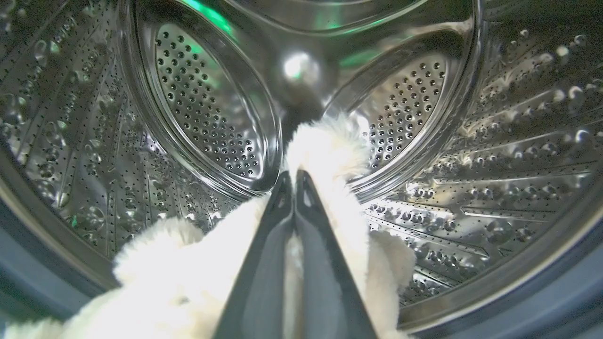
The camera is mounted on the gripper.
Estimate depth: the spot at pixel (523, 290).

approximately 117 millimeters

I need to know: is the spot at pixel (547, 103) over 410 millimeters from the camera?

no

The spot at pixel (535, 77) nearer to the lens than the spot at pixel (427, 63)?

yes

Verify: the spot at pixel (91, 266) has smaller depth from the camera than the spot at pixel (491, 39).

yes

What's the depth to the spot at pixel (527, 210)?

approximately 221 millimeters

